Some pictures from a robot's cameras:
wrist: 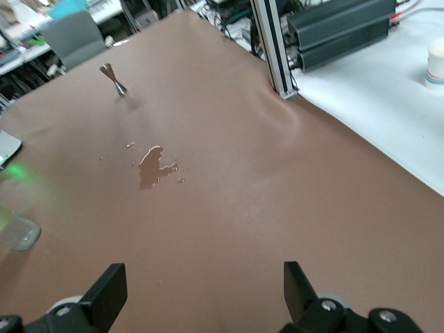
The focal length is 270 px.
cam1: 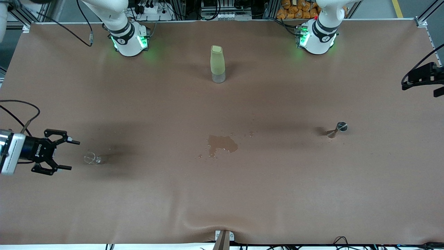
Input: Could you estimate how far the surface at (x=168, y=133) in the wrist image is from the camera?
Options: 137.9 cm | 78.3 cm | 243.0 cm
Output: 78.3 cm
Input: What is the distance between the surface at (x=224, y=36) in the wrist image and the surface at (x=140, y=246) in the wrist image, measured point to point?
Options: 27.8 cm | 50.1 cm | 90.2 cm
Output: 90.2 cm
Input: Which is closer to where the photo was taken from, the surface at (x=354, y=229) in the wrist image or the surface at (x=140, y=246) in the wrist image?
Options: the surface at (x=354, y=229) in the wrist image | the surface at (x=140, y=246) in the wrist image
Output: the surface at (x=354, y=229) in the wrist image
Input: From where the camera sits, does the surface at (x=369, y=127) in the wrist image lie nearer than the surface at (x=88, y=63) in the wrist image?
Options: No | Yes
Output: Yes
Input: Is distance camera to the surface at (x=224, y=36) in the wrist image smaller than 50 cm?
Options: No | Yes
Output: No
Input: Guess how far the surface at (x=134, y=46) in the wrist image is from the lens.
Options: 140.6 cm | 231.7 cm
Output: 140.6 cm
